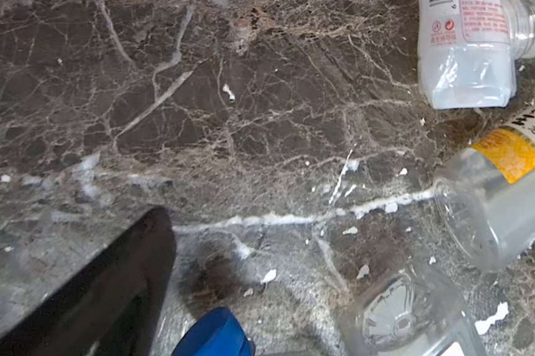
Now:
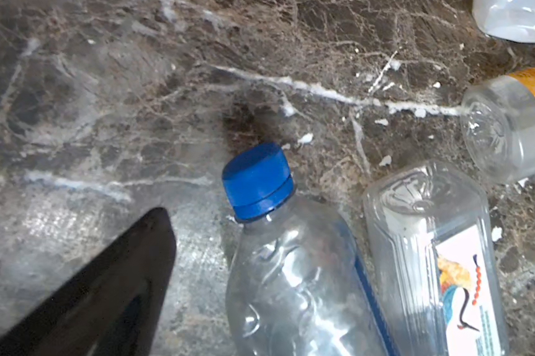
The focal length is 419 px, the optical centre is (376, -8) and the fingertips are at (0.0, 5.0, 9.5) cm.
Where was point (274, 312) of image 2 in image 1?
out of view
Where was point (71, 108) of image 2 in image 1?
out of view
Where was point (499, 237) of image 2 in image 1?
[506, 313]
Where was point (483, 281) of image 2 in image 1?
out of view
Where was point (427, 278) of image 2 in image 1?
out of view
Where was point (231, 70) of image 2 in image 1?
[171, 229]
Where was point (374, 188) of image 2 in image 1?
[356, 306]
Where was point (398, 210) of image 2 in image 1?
[376, 342]
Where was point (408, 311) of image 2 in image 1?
out of view
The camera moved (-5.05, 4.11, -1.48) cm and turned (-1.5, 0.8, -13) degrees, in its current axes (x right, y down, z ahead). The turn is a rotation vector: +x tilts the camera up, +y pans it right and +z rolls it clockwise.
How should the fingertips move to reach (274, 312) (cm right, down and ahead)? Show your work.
Same point in image 1: out of view, so can't triangulate
Depth ≈ 17.6 cm
Right of the camera ≈ -4.3 cm
Down from the camera ≈ 12.7 cm
Offset = (right, down, depth) - fingertips = (-4.3, 12.7, 17.6) - (0.0, 5.0, 9.5) = (-4.3, 7.7, 8.1) cm
Is that point where the fingertips would close? no
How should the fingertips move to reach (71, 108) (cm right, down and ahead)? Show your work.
Same point in image 1: out of view, so can't triangulate
Depth ≈ 20.2 cm
Right of the camera ≈ -14.7 cm
Down from the camera ≈ 5.3 cm
Offset = (right, down, depth) - fingertips = (-14.7, 5.3, 20.2) - (0.0, 5.0, 9.5) = (-14.7, 0.3, 10.7) cm
Is that point where the fingertips would close? no
